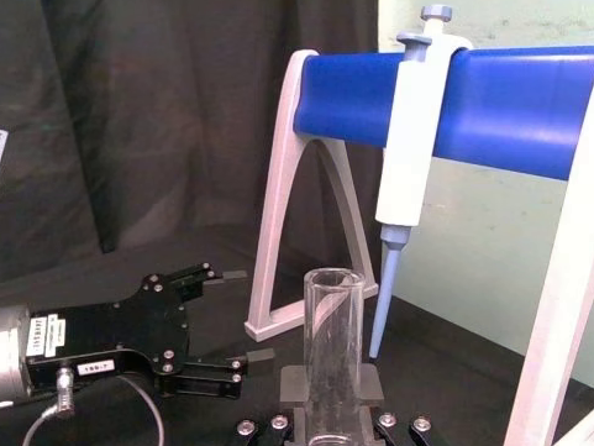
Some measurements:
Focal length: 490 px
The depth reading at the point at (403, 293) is 0.987 metres.
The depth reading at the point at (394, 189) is 0.312 metres.
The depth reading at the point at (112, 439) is 0.377 metres.
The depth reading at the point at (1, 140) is 0.222 metres.
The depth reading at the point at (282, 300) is 0.580 metres.
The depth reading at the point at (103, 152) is 0.690 metres.
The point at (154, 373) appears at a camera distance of 0.296 metres.
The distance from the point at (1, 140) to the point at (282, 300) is 0.400 metres.
